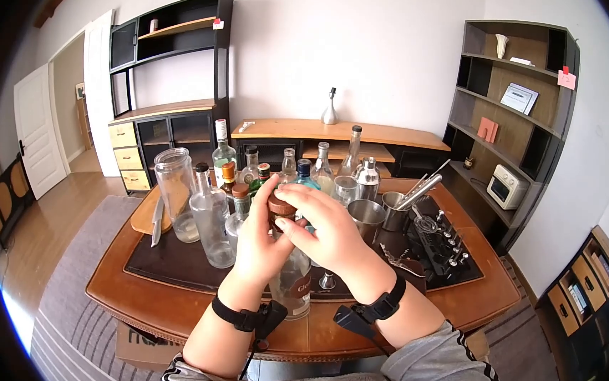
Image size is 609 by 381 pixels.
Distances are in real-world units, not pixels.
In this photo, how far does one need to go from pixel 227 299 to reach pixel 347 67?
1.871 metres

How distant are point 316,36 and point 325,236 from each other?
5.427 feet

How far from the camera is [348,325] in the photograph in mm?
268

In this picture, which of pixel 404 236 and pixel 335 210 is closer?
pixel 335 210

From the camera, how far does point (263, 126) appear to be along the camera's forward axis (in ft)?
5.410

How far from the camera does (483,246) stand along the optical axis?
1.924 feet

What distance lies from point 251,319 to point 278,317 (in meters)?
0.058

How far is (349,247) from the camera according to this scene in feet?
0.840

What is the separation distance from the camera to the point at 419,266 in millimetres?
533

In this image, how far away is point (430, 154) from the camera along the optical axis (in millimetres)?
1714

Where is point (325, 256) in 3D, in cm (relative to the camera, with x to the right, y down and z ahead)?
(2.5, 7.9, 25.6)

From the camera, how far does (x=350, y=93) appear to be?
6.082 feet

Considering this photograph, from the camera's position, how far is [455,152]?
6.167 feet

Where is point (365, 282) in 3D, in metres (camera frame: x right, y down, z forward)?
(0.078, 0.121, 0.263)

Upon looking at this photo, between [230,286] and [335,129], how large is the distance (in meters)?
1.708

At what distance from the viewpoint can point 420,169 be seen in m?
1.697

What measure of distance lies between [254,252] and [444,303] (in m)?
0.507

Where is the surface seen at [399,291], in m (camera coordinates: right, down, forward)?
(0.133, 0.146, 0.268)

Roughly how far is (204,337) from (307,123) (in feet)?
5.633
